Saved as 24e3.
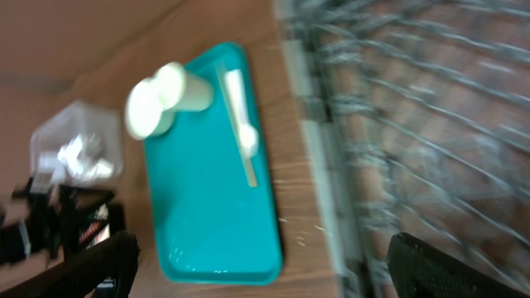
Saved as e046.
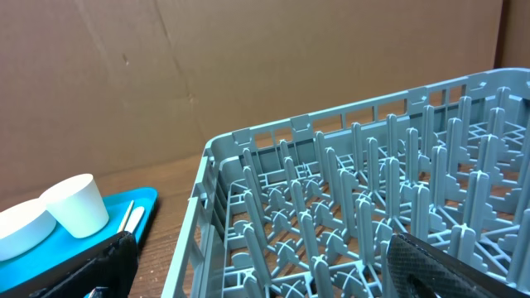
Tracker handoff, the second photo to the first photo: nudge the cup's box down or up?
up

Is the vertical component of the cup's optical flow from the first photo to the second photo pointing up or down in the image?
down

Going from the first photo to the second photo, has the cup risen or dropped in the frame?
dropped

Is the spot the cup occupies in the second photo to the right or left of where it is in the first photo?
left

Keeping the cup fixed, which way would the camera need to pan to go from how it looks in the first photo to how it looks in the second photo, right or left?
right

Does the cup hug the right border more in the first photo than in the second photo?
yes

